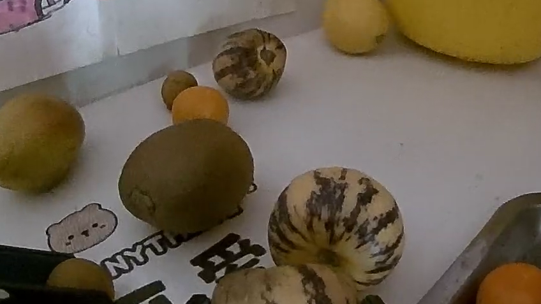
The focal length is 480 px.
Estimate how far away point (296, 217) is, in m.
0.17
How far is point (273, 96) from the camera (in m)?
0.34
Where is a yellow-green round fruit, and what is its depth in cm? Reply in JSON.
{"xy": [356, 22], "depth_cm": 37.4}
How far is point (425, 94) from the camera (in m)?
0.34
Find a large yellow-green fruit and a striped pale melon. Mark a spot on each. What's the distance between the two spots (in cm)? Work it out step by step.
Large yellow-green fruit: pixel (27, 148), depth: about 22.6 cm
Striped pale melon: pixel (335, 217), depth: about 17.0 cm
Offset in the image plane: about 15.7 cm
Depth offset = 22.6 - 17.0 = 5.6 cm
Distance = sqrt(offset in the image plane^2 + depth offset^2) = sqrt(15.7^2 + 5.6^2) = 16.7 cm
